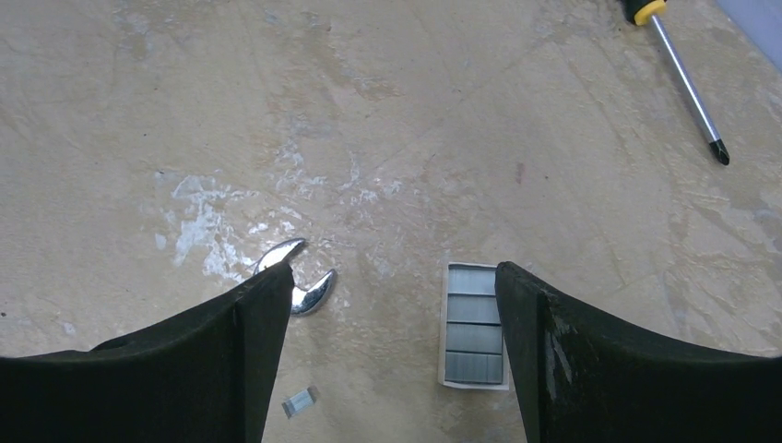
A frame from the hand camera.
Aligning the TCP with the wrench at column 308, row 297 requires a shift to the left.
